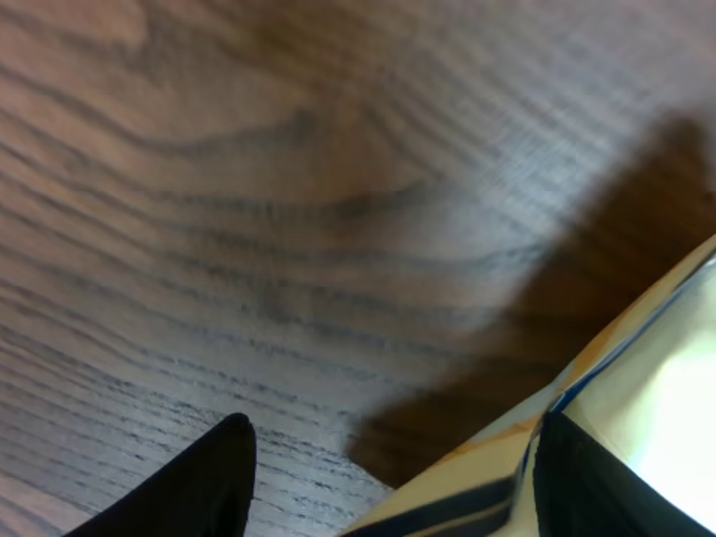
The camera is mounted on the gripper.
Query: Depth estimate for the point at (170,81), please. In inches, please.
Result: Roughly 4.3 in from the viewpoint.
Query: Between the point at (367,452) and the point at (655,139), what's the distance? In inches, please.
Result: The distance is about 4.1 in.
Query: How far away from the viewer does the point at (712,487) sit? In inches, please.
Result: It's about 4.6 in away.
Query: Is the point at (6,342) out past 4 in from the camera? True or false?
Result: true
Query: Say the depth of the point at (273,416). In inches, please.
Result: Close to 5.0 in.
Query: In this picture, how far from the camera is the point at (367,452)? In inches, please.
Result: Estimated at 5.1 in.
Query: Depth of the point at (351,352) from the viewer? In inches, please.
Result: 4.8 in or so.
